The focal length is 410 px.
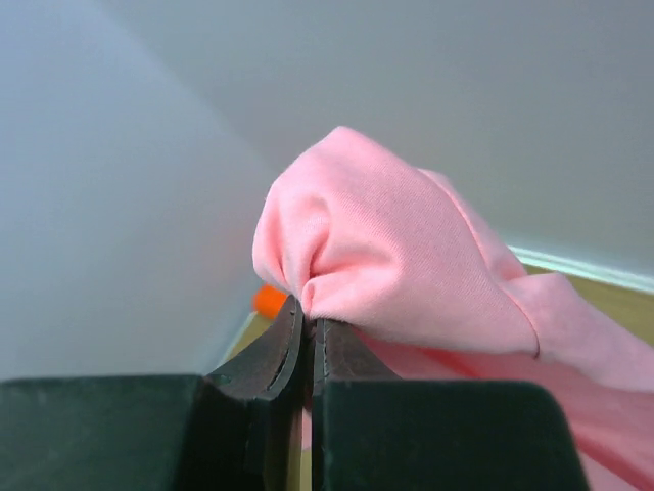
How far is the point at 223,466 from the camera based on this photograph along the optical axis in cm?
3.9

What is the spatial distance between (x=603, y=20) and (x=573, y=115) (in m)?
0.096

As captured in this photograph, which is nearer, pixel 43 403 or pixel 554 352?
pixel 43 403

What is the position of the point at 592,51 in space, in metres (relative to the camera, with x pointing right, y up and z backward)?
(0.207, 0.155, -0.314)

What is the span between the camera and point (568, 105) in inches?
14.48

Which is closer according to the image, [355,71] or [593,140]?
[593,140]

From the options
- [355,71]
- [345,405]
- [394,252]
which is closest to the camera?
[345,405]

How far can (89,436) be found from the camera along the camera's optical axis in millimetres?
31

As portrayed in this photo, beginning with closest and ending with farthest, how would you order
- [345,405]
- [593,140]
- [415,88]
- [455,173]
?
[345,405] → [593,140] → [415,88] → [455,173]

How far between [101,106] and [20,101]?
0.107 metres

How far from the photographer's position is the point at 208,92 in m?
0.760

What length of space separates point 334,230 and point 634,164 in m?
0.395

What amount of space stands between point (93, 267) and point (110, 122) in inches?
9.98

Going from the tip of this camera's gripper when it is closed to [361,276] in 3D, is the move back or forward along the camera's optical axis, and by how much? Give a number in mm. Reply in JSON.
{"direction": "back", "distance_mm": 29}

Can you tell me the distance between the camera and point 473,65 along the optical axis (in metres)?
0.394

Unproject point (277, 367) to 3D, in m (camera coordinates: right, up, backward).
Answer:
(-0.010, -0.024, -0.080)

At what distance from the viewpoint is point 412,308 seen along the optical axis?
11.9 centimetres

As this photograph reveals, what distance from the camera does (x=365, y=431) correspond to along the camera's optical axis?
3.1cm

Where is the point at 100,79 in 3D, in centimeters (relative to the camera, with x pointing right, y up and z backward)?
(-37.1, 27.4, -64.9)

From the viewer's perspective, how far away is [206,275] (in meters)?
0.856

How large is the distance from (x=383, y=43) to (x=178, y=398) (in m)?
0.474

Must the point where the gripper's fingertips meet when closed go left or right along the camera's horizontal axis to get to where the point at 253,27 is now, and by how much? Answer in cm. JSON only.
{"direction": "left", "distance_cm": 9.8}

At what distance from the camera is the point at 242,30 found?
57.2 centimetres

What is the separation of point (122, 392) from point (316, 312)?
84mm

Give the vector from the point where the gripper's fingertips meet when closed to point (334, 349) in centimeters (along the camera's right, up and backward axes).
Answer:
(0.6, -0.3, 5.9)

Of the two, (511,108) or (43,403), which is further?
(511,108)

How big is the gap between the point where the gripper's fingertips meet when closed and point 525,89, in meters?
0.347
